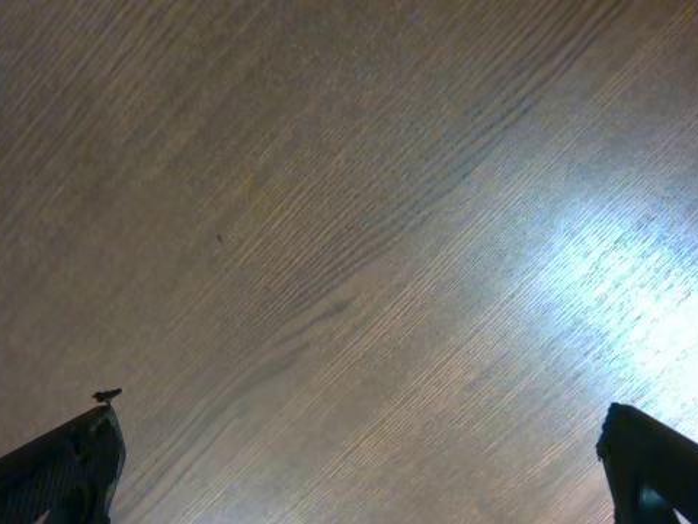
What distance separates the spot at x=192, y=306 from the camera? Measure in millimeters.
Estimated at 286 millimeters.
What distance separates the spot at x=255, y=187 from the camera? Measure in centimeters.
Maybe 27.2 centimeters.
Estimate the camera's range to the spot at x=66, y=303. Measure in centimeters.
I'd estimate 28.1 centimeters.
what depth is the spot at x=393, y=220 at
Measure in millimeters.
It's 282 millimeters away.
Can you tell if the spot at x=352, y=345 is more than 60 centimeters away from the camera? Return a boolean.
False
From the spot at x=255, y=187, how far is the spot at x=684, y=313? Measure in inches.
Approximately 11.4 inches.
